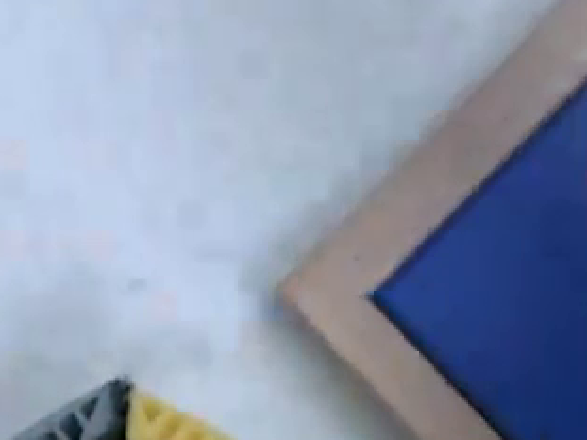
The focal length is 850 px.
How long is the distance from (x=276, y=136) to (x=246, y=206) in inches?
0.58

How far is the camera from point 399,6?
171 millimetres

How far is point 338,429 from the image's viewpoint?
0.537 feet

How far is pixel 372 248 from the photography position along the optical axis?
0.16 metres

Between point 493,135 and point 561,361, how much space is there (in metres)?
0.04

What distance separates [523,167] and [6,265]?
9.9 cm

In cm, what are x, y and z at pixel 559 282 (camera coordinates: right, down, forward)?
(4.8, 1.2, 16.4)

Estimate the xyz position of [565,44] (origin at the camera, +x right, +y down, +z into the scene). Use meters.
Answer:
(0.049, -0.032, 0.166)

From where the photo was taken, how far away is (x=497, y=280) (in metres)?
0.16

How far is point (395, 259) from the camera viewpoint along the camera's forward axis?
16.1 centimetres

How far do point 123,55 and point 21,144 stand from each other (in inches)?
1.04

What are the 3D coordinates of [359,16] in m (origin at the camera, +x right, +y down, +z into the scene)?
(0.012, -0.039, 0.171)

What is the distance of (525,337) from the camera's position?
0.534 ft

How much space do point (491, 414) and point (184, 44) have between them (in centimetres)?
9.1

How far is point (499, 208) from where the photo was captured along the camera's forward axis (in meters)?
0.16

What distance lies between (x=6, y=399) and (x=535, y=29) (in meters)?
0.12

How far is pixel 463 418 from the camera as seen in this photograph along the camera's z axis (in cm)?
16.0

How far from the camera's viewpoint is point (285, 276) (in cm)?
16.3
